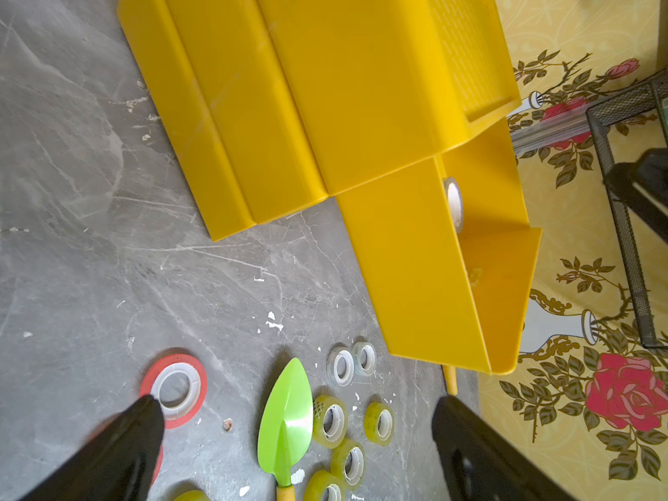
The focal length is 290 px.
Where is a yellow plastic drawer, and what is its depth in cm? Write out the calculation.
Pixel: (447, 283)
Opposite edges: (421, 161), (492, 373)
Size in pixels = √((492 - 421)² + (373 - 161)²) = 224 px
Physical size ≈ 10.5 cm
Depth = focal length × physical size / size in pixels = 290 × 10.5 / 224 = 13.6 cm
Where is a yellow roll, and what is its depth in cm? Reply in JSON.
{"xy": [378, 422], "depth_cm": 40.3}
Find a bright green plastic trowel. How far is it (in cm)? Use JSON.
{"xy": [284, 436], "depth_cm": 29.5}
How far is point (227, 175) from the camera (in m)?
0.218
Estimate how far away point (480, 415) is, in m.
0.647
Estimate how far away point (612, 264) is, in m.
0.588
